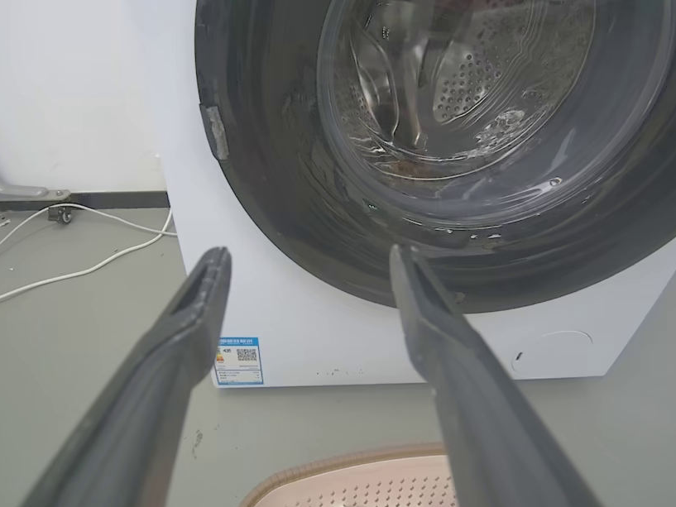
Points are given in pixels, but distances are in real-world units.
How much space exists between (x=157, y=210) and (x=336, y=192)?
0.87 m

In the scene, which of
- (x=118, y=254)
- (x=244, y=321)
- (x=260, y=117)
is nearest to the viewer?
(x=260, y=117)

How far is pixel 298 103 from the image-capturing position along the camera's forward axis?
347 millimetres

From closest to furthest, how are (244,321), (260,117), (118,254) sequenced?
(260,117) → (244,321) → (118,254)

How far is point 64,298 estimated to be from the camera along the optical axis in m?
0.83

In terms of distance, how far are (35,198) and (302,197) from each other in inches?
39.29

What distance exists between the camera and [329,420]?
2.034 feet

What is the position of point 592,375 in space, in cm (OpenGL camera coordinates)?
(40.2, -19.4, -66.0)

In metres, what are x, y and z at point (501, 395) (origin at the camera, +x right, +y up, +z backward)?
(0.025, -0.022, -0.065)

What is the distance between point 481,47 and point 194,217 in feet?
1.10

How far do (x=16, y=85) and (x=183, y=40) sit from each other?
0.85 meters

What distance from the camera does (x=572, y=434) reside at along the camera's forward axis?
23.77 inches

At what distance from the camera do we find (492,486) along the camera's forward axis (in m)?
0.06

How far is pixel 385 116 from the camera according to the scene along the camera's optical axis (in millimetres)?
418

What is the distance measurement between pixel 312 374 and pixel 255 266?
22.2 centimetres

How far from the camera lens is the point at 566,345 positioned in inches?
23.77

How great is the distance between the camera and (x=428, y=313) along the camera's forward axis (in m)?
0.08

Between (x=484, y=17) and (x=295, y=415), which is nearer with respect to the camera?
(x=484, y=17)

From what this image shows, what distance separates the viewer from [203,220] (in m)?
0.43

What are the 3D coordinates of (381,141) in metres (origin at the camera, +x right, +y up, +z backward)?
(0.047, 0.121, -0.431)

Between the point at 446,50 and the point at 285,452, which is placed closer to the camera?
the point at 446,50

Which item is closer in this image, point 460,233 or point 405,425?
point 460,233

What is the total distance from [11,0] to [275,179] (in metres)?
0.84
